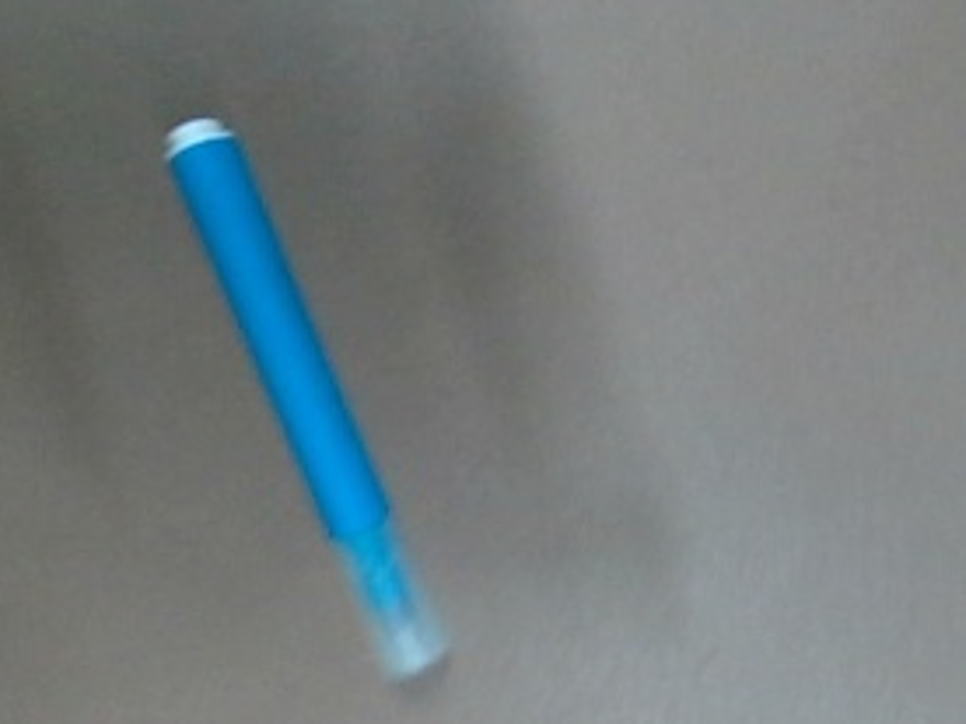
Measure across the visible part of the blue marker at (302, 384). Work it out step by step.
Real size ≈ 13.4 cm
Edges: (192, 124), (425, 671)
Size in the image = sqrt((425 - 192)^2 + (671 - 124)^2) = 595 px
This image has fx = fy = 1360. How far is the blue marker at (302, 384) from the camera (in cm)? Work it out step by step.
Depth = focal length * real size / size in the image = 1360 * 13.4 / 595 = 30.6 cm
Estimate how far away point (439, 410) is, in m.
0.31
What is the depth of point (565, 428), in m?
0.31
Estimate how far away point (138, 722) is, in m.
0.32
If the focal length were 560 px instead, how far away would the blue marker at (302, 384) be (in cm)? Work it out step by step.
Depth = focal length * real size / size in the image = 560 * 13.4 / 595 = 12.6 cm
